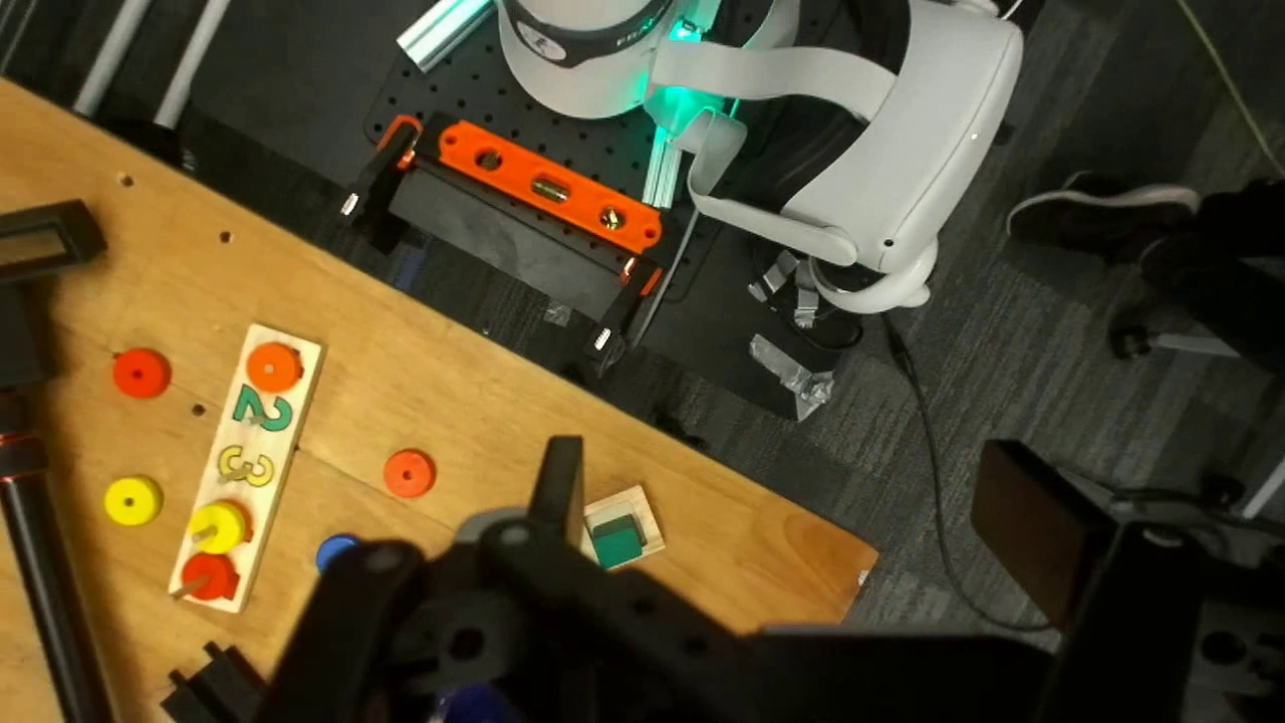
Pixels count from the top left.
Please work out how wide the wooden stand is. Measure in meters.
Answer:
0.057
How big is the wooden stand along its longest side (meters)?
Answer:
0.210
